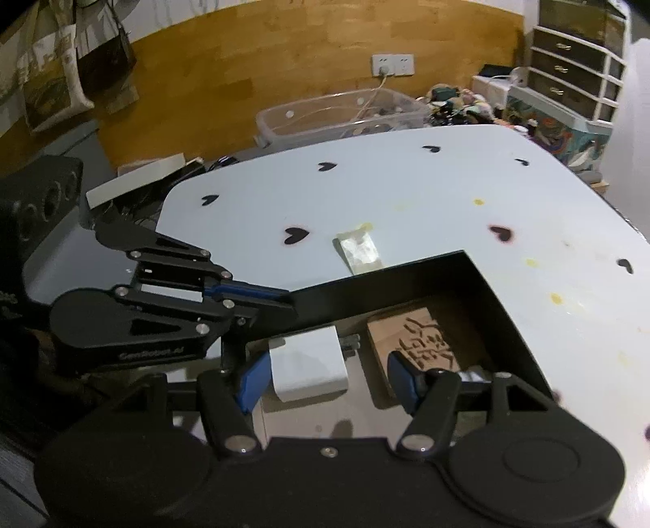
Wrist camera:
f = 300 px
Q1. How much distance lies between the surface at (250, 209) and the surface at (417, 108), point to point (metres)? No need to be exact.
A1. 0.52 metres

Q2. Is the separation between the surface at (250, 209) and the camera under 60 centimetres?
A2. Yep

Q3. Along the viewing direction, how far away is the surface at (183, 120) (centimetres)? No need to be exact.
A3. 87 centimetres

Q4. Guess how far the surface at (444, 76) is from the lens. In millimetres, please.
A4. 976 millimetres

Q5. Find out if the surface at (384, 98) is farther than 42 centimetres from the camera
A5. Yep

